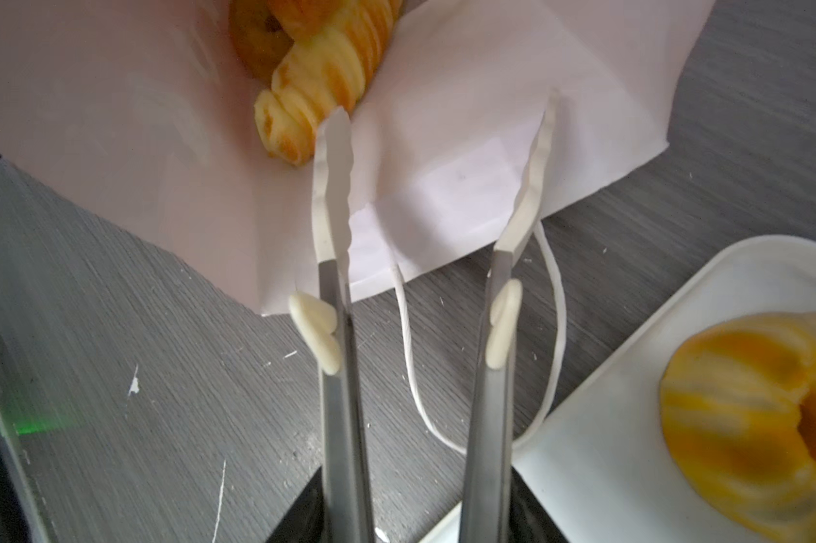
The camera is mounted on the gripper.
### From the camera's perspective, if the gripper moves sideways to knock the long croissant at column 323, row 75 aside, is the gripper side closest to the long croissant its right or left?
left

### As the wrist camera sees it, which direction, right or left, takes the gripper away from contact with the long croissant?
right

